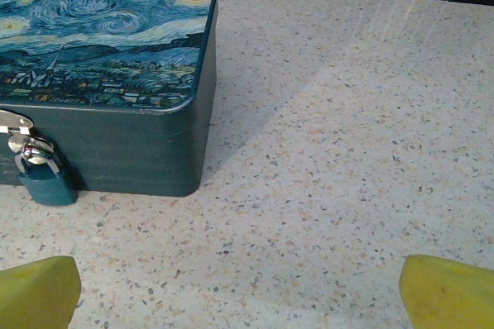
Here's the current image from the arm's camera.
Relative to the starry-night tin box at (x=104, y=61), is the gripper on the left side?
no
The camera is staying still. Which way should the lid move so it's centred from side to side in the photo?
right
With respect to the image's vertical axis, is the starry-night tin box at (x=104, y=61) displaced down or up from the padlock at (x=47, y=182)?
up
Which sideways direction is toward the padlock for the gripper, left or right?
left
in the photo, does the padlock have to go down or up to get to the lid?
up
